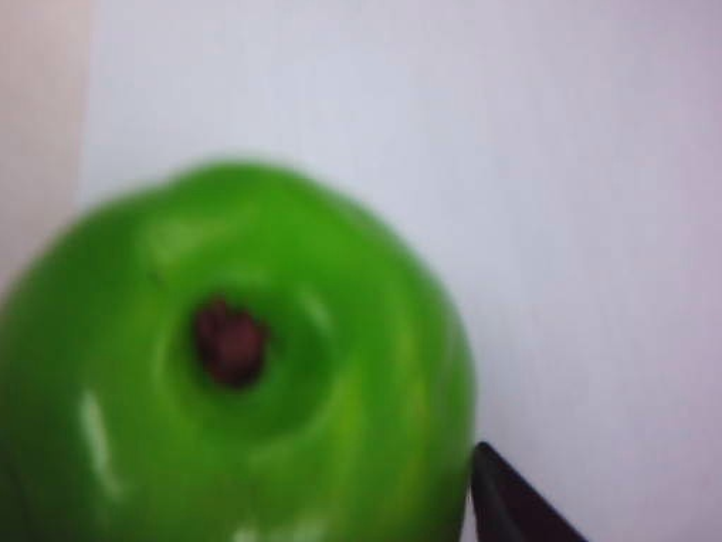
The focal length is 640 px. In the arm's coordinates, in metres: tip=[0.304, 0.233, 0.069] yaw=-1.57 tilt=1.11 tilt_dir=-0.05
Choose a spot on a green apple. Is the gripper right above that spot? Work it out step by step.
Green apple: at (220, 388)
Going straight down, the gripper lands at: (218, 450)
Gap right in the picture ≈ -0.001 m
Gap up in the picture ≈ 0.002 m
Picture right, in the arm's axes = (cos(yaw), sin(yaw)) = (cos(-1.57), sin(-1.57)) = (0.001, -1.000)
Picture up, in the arm's axes = (-sin(yaw), cos(yaw)) = (1.000, 0.001)
Move = gap right × picture right + gap up × picture up = -0.001 × (0.001, -1.000) + 0.002 × (1.000, 0.001) = (0.002, 0.001) m
Target = tip + move = (0.304, 0.233) + (0.002, 0.001) = (0.306, 0.234) m
Length of the move = √(0.002² + 0.001²) = 0.002 m
Lined up (within 0.02 m)? 0.002 < 0.02, so yes
